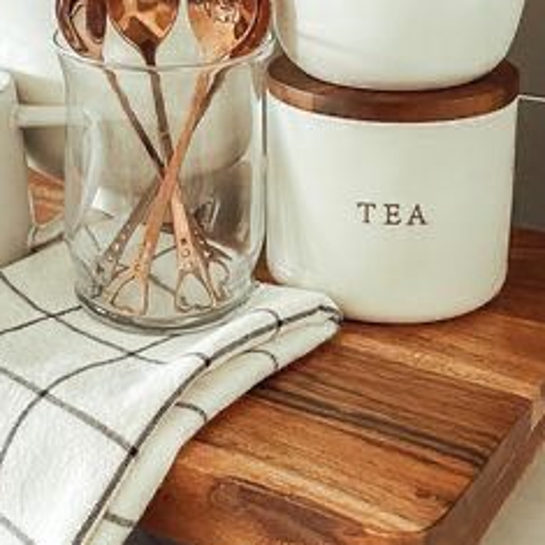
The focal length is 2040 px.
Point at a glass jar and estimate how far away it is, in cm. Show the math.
Location: (165, 186)
Endpoints: (161, 328), (168, 66)
Size in pixels = sqrt((168 - 161)^2 + (328 - 66)^2) = 262 px
True size: about 10.6 cm
Distance from the camera = focal length * true size / size in pixels = 2040 * 10.6 / 262 = 82.5 cm
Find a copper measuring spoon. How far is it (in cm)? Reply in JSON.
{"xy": [221, 40], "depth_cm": 81.8}
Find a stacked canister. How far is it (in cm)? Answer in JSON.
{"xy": [397, 75], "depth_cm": 80.4}
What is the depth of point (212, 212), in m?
0.83
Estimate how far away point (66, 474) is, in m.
0.72
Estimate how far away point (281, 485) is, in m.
0.71
